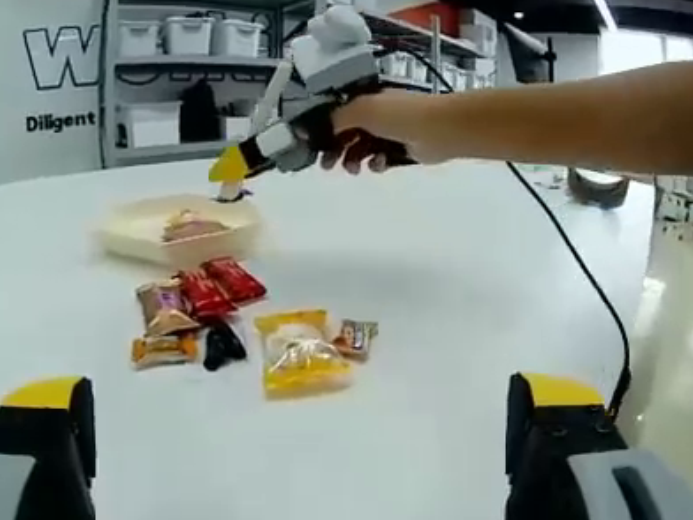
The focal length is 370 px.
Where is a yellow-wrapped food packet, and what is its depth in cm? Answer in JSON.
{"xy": [303, 367], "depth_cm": 21.5}
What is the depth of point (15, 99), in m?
1.935
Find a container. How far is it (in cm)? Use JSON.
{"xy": [184, 32], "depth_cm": 206.3}
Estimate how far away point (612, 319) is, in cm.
25.8
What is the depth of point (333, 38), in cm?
30.1
